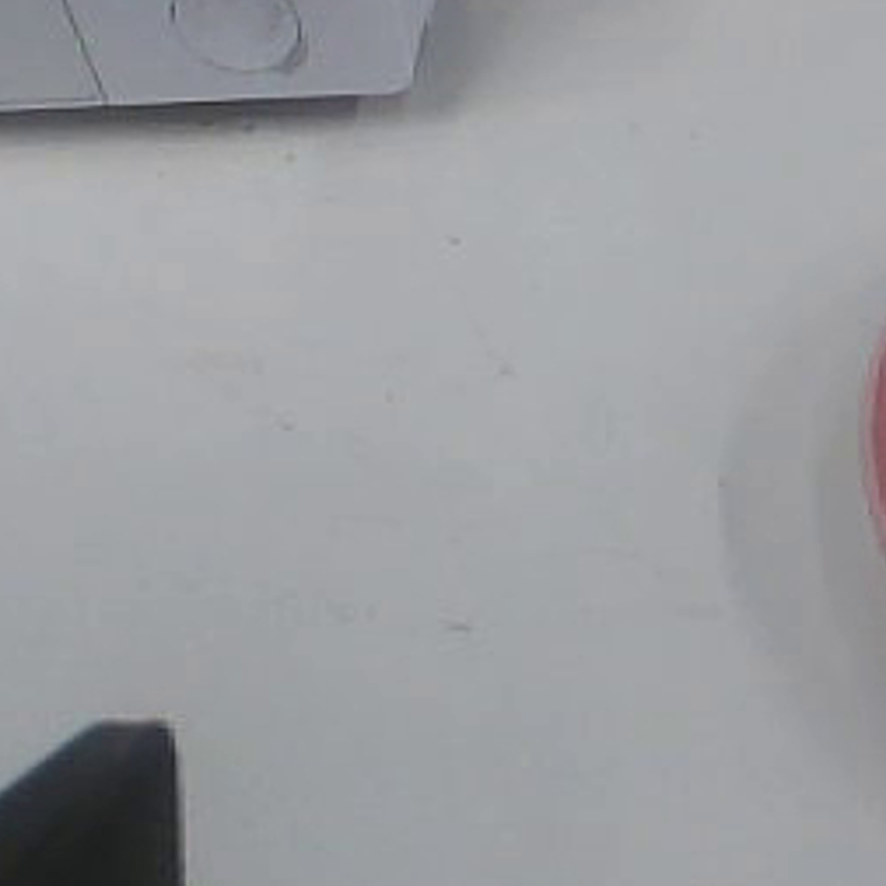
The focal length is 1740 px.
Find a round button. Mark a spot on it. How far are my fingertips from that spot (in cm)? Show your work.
Where the fingertips would meet: at (692, 846), depth ≈ 12.0 cm
Round button: at (236, 22), depth ≈ 49.9 cm
Forward = object depth - fingertip depth = 49.9 - 12.0 = 37.9 cm
Right of the fingertips ≈ -12.9 cm
Down from the fingertips ≈ -13.6 cm
Straight-line distance = √(forward² + right² + down²) = √(37.9² + (-12.9)² + (-13.6)²) = 42.3 cm
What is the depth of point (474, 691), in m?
0.409
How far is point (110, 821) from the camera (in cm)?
10.4
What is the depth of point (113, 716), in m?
0.410
